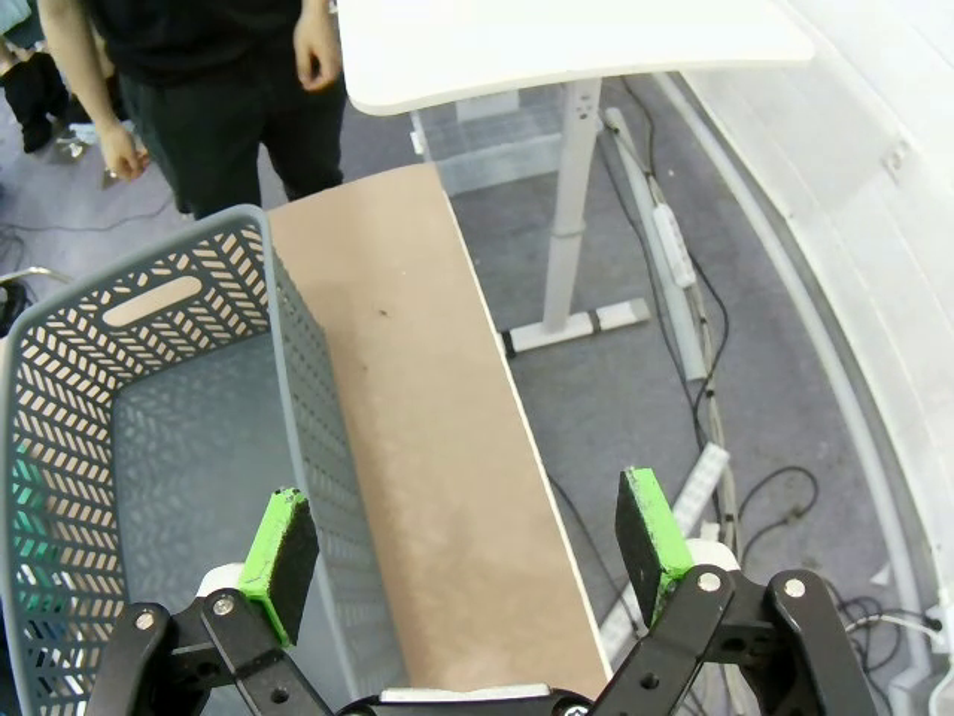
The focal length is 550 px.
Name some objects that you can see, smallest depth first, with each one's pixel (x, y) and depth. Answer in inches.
1. gray plastic basket: [157, 404]; 15.0 in
2. white standing desk: [401, 55]; 21.1 in
3. black cable: [869, 606]; 39.7 in
4. white power strip: [673, 242]; 55.4 in

